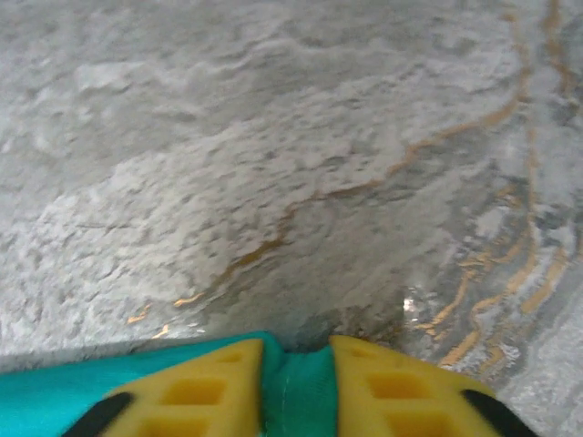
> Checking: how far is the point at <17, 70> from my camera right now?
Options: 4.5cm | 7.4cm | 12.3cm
7.4cm
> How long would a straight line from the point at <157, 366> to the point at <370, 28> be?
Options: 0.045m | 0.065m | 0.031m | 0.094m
0.094m
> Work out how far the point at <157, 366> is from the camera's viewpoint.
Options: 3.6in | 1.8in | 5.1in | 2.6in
3.6in
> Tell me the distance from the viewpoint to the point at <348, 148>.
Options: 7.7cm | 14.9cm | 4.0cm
7.7cm
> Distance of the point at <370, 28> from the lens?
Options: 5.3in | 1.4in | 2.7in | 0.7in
2.7in
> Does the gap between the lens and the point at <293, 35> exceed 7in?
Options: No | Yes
No
